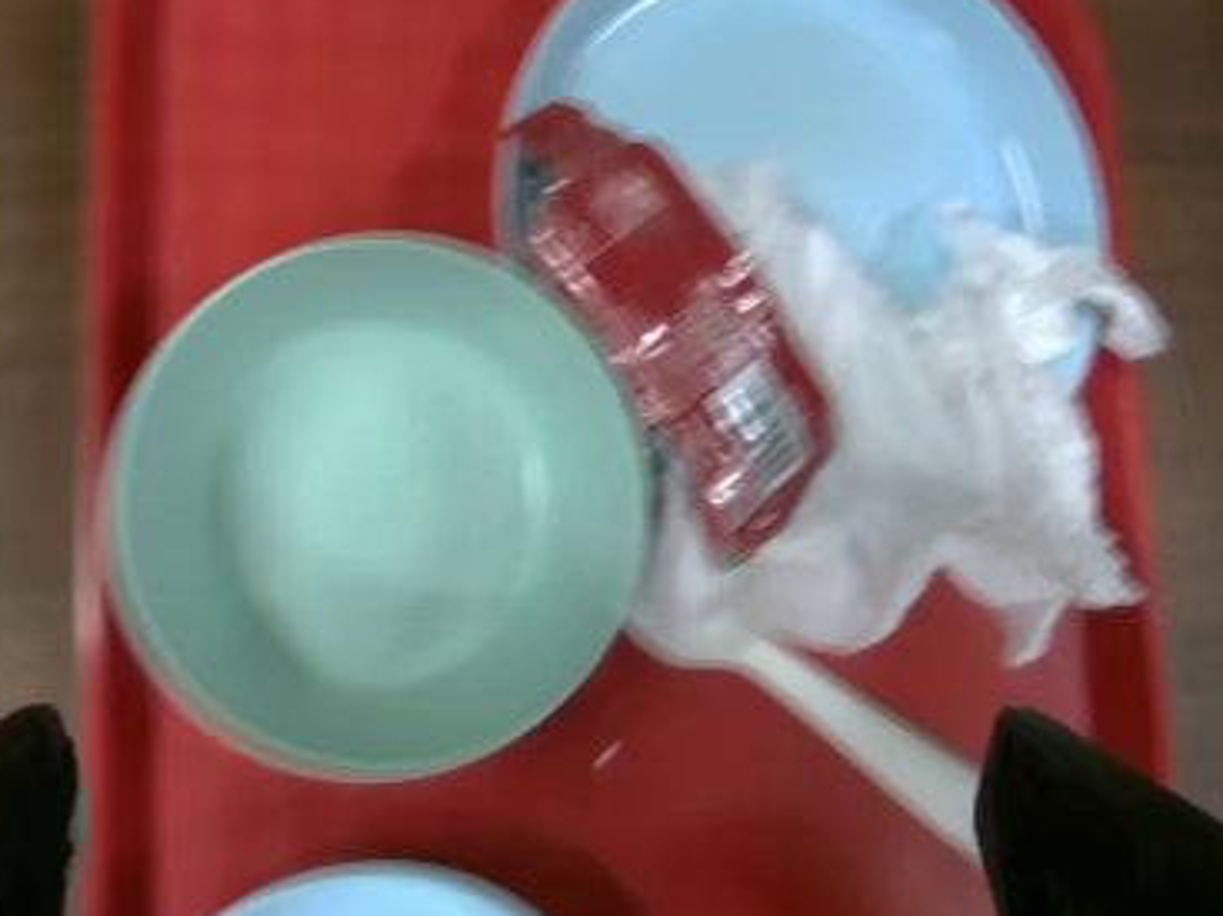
In the image, going from the mint-green bowl seen at (x=378, y=461) to the pale blue plate seen at (x=784, y=41), is the direction up or down?
Options: up | down
up
In the wrist camera image, does the mint-green bowl seen at (x=378, y=461) need to be moved right or left to be at the pale blue plate seen at (x=784, y=41)?
Options: right | left
right
Assess: is the mint-green bowl seen at (x=378, y=461) too wide for a finger spread of 5.7 cm?
Options: No | Yes
Yes
